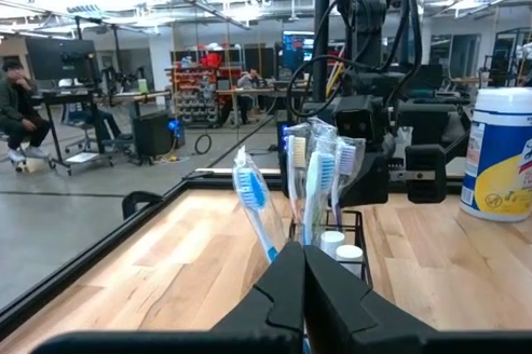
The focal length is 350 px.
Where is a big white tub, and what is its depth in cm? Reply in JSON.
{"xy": [510, 151], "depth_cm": 61.2}
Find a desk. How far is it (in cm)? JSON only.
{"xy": [180, 264], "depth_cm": 55.4}
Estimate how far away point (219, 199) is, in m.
0.828
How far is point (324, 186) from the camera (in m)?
0.289
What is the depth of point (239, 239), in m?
0.634
